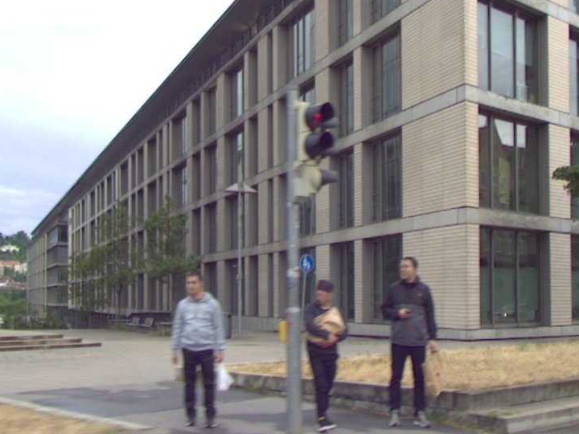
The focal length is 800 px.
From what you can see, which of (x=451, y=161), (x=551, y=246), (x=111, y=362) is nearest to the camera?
(x=111, y=362)

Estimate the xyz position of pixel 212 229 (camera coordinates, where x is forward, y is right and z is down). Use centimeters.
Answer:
(5134, -496, 82)

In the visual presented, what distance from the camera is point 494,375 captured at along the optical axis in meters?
9.88

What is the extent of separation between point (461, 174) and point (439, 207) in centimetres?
149

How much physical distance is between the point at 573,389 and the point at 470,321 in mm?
14354

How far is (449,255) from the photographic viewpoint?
25449mm

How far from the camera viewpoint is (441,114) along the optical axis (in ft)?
86.2

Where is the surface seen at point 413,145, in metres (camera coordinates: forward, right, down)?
(27.75, 4.24, -2.32)

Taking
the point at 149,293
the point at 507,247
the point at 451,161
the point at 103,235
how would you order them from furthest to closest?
the point at 149,293 → the point at 103,235 → the point at 507,247 → the point at 451,161

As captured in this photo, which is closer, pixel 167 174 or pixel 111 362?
pixel 111 362

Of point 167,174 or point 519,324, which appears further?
point 167,174

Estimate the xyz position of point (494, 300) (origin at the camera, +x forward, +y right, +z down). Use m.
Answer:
(25.99, 6.61, 2.60)

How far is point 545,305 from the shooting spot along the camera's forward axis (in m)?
28.0

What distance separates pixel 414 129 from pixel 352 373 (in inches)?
710

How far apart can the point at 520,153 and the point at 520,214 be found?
2.20 meters

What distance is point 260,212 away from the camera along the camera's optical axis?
42.0 metres

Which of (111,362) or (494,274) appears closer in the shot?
(111,362)

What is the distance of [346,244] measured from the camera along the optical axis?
33.3 m

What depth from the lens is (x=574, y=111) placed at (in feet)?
96.4

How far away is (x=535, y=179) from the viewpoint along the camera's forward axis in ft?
102

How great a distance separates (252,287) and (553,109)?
65.7ft

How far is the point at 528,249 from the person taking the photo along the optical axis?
30235 mm

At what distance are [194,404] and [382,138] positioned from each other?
76.0 feet
